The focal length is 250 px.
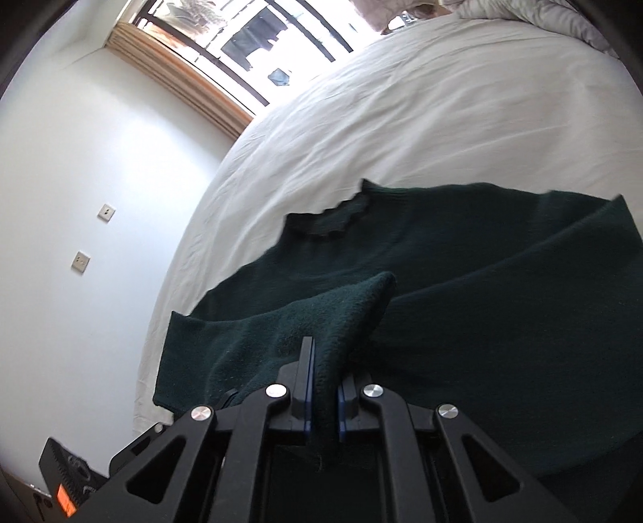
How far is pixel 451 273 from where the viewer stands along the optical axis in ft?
0.435

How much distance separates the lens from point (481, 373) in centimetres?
9.9

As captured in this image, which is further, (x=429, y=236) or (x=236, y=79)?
(x=236, y=79)

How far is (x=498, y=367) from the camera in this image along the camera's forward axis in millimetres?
96

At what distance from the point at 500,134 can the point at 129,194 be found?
175.4cm

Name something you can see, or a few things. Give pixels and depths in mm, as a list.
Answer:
- white bed (422, 120): 243 mm
- sweater (461, 290): 120 mm

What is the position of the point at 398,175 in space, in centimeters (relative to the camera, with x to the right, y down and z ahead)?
(7.6, -10.6, 22.5)

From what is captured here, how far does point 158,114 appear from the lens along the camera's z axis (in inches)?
52.47

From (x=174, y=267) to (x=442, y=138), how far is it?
68.3 cm

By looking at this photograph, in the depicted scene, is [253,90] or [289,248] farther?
[253,90]

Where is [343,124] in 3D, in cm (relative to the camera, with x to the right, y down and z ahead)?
(3.5, -26.9, 36.7)

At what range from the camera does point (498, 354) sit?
9.9cm

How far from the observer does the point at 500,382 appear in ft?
0.305

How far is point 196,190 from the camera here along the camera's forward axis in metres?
1.616

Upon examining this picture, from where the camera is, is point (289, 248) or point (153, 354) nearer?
point (289, 248)

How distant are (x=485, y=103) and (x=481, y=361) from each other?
288 mm

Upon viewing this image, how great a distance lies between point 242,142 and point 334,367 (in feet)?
3.442

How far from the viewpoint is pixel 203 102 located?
1.583 metres
